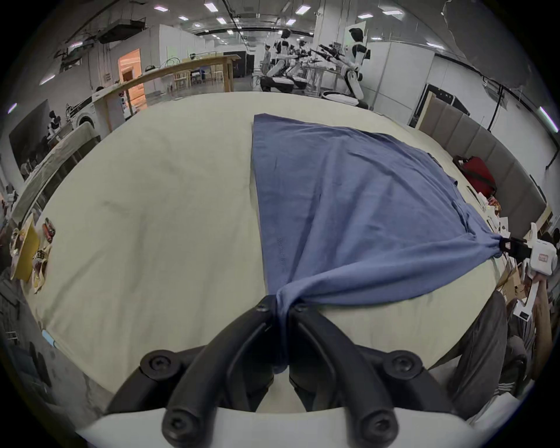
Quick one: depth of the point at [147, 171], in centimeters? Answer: ~22.9 cm.
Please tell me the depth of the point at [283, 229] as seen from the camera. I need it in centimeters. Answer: ~17.8 cm.
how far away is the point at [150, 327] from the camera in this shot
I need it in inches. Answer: ~4.0 in.
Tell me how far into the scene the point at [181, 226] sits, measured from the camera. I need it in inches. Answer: ~6.6 in.
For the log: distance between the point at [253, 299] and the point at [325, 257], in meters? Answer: ~0.079 m.
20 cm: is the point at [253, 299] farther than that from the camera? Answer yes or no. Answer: No.
